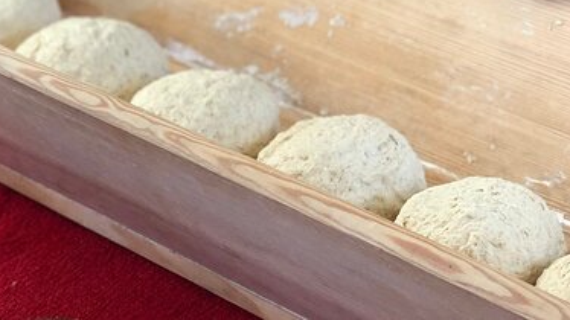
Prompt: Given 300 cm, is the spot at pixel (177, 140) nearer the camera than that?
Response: yes

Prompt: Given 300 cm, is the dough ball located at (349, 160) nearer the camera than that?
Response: yes

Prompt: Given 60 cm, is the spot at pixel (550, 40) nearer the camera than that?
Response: no

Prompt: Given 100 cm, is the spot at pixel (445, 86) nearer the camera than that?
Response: no

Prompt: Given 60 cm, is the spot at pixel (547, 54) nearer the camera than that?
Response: no

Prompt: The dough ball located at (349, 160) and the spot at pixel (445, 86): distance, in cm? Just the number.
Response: 19.5

